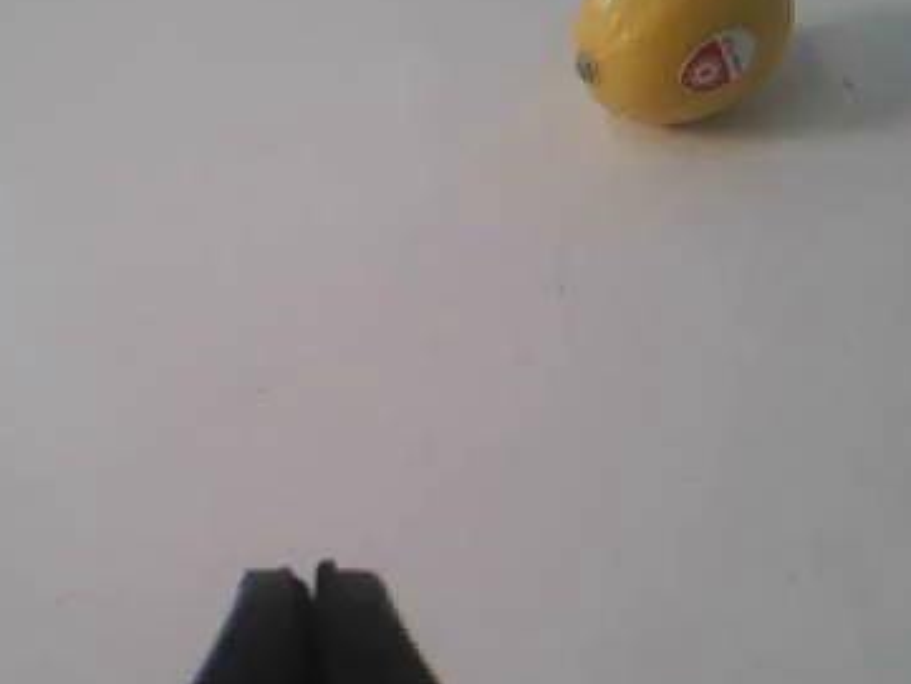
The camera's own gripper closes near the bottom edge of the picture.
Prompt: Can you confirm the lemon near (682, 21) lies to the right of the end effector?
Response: Yes

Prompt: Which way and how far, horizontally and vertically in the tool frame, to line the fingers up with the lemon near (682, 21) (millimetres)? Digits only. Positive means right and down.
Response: 105, -31

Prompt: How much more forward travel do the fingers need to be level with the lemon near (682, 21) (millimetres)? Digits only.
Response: 251

